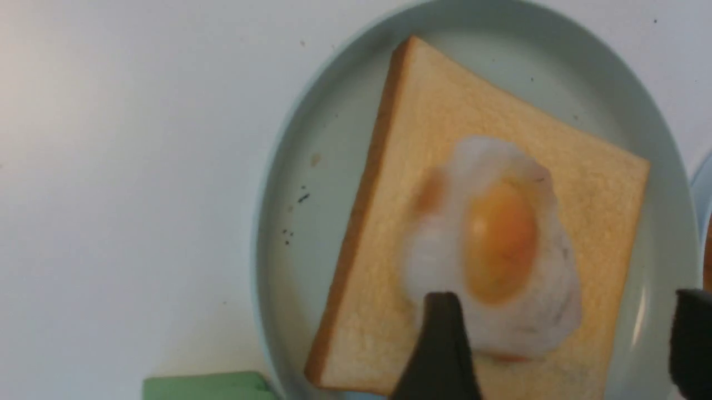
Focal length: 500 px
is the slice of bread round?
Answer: no, the slice of bread is square-shaped with straight edges.
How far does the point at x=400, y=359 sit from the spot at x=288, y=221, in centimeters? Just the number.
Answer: 5.9
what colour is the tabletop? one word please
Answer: white
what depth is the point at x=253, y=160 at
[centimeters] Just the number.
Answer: 17.8
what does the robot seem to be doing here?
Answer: it seems to be putting together an egg on toast, with the gripper right by the food.
